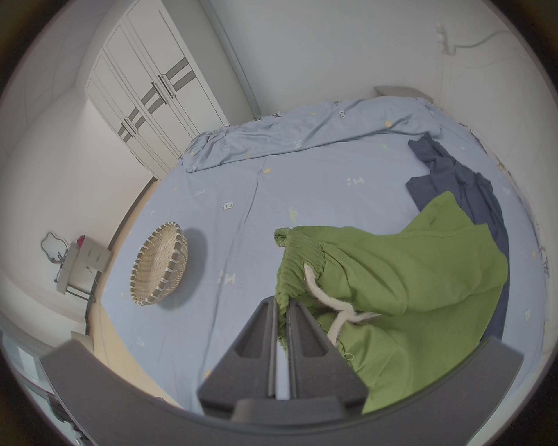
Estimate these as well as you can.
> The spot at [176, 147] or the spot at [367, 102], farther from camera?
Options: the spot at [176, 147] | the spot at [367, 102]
the spot at [176, 147]
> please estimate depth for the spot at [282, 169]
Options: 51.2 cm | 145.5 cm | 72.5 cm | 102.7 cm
51.2 cm
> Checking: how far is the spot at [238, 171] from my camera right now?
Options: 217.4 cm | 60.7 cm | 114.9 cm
60.7 cm
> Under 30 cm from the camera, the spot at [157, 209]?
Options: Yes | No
No
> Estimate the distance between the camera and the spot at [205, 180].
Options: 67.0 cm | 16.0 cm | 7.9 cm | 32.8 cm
67.0 cm
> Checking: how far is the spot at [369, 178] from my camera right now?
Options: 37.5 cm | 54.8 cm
37.5 cm
